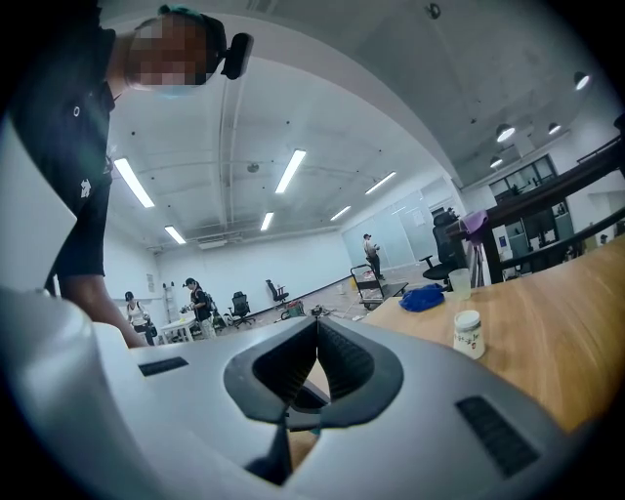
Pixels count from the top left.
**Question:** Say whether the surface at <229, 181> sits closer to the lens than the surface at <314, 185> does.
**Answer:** Yep

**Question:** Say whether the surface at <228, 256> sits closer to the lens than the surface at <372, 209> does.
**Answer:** Yep

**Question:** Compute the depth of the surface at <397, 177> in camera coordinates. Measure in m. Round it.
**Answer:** 4.7

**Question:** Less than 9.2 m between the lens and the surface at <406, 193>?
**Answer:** Yep

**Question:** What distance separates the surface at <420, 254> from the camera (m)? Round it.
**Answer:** 4.5

